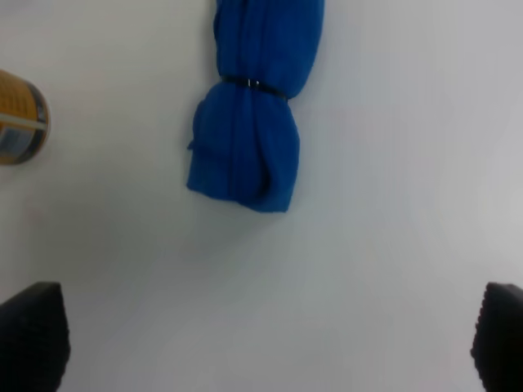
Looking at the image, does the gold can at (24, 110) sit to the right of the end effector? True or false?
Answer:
false
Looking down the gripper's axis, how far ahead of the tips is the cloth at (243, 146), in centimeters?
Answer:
18.1
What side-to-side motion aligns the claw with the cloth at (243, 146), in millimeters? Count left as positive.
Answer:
13
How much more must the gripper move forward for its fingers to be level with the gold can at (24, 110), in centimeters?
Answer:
23.0
